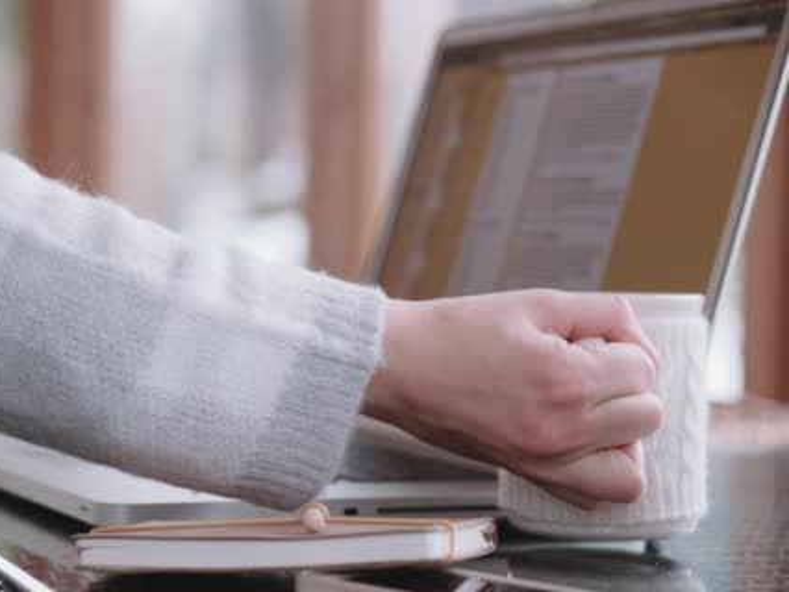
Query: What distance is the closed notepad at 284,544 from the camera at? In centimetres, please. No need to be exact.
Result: Roughly 82 centimetres
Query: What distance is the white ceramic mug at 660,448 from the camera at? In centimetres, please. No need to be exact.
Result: Roughly 92 centimetres
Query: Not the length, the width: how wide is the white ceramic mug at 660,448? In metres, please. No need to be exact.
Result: Roughly 0.08 metres
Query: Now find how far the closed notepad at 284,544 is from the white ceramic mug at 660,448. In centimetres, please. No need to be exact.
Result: Roughly 18 centimetres
